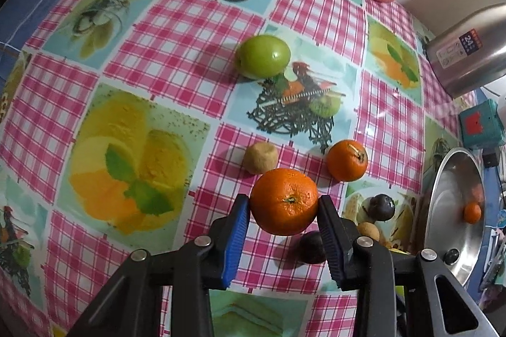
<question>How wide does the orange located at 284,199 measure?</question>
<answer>Approx. 0.037 m.</answer>
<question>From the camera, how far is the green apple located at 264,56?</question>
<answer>Approx. 0.161 m.</answer>
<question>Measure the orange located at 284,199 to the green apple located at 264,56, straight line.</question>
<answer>Approx. 0.110 m.</answer>
